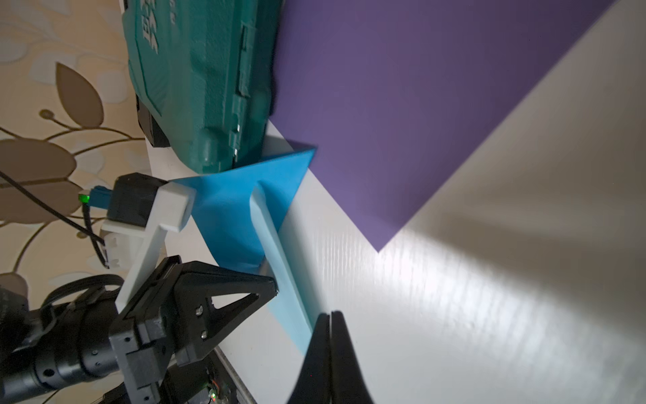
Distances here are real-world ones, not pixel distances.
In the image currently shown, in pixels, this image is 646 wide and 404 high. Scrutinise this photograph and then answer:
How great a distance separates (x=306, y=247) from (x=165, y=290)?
11.3 cm

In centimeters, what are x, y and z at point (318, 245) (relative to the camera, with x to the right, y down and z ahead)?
(-0.4, 3.0, 15.7)

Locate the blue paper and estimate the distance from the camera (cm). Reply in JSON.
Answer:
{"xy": [237, 209], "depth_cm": 20.0}

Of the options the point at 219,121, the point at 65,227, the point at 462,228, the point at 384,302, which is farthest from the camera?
the point at 65,227

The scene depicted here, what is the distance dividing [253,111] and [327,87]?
6.0cm

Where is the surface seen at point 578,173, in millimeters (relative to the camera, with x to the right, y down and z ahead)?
(81, -8, 72)

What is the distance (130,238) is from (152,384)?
0.100 metres

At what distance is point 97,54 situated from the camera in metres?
0.456

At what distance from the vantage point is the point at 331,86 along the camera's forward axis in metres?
0.126

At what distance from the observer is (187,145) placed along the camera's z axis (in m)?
0.160

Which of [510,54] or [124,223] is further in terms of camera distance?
[124,223]

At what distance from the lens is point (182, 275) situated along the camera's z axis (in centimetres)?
18.4

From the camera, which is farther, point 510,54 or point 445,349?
point 445,349

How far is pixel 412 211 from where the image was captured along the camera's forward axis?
11.0cm

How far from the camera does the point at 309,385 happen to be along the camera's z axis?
6.1 centimetres

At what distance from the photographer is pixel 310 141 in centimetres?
14.6

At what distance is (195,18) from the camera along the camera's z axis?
0.123 meters

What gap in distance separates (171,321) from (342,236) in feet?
0.476
